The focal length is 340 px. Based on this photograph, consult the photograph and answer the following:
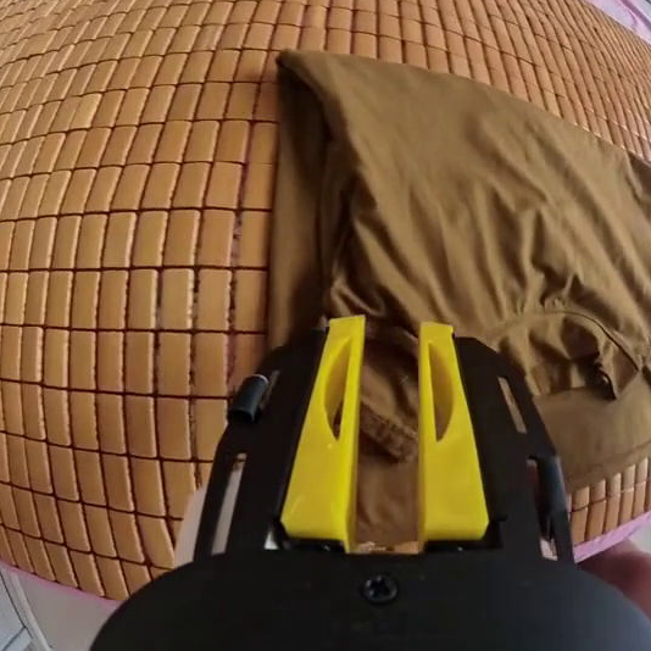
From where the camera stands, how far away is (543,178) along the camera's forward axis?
0.952 ft

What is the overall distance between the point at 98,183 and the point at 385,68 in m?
0.284

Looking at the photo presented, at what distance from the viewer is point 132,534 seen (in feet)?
0.733

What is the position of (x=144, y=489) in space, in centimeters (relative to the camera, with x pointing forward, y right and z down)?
(22.8, -14.1, 12.1)

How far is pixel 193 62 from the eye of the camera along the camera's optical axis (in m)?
0.270

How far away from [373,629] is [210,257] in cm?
24.5

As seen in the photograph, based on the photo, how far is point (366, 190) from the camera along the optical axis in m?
0.250

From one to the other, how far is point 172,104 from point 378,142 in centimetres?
19.4

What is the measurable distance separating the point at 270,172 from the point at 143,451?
23.4cm

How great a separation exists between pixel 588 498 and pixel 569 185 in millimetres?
341

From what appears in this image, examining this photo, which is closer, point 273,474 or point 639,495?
point 273,474

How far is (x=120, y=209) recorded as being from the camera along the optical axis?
0.247 metres

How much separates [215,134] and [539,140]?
332 millimetres

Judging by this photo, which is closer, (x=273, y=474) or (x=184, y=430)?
(x=273, y=474)

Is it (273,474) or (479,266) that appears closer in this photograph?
(273,474)

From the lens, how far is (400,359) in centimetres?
25.1

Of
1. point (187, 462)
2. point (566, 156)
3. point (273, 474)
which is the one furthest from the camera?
point (566, 156)

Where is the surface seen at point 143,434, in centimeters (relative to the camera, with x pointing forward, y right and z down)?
(23.2, -13.7, 7.9)

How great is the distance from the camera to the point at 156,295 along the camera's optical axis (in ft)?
0.796

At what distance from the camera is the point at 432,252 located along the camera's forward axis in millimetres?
261

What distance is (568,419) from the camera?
0.263 meters

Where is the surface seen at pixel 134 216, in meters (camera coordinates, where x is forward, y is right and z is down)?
(0.247, -0.154, -0.084)

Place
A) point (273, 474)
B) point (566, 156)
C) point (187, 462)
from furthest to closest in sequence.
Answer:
point (566, 156)
point (187, 462)
point (273, 474)
